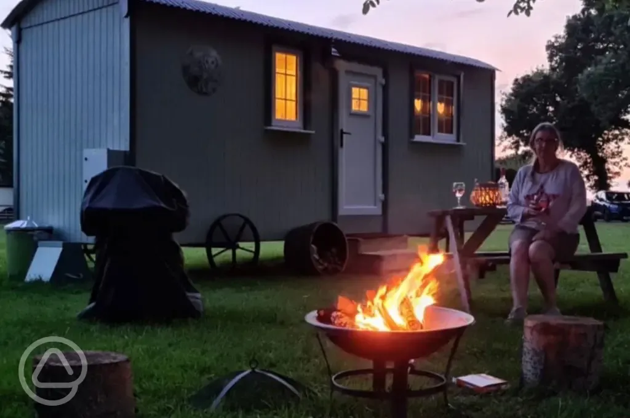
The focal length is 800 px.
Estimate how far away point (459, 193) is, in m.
5.90
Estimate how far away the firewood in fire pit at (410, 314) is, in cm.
283.0
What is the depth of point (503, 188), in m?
5.82
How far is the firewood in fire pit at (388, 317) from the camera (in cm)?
274.8
